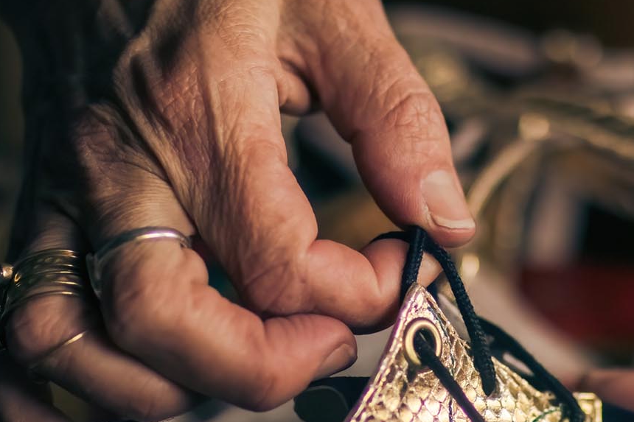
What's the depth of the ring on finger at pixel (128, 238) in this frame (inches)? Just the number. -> 14.1
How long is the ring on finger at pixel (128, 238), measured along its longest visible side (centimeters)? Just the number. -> 2.1
